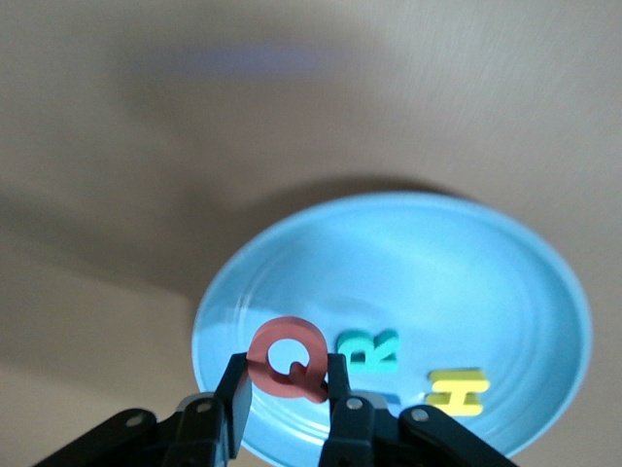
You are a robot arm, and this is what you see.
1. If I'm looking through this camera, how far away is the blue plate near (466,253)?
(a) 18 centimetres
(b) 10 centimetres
(a)
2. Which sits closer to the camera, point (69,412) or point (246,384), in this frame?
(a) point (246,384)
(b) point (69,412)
(a)
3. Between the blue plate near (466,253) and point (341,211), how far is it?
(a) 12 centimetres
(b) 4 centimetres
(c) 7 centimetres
(c)
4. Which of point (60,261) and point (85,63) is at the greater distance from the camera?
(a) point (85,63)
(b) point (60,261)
(b)
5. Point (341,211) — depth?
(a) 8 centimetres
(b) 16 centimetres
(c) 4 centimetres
(b)
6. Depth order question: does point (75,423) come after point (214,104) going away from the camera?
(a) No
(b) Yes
(b)
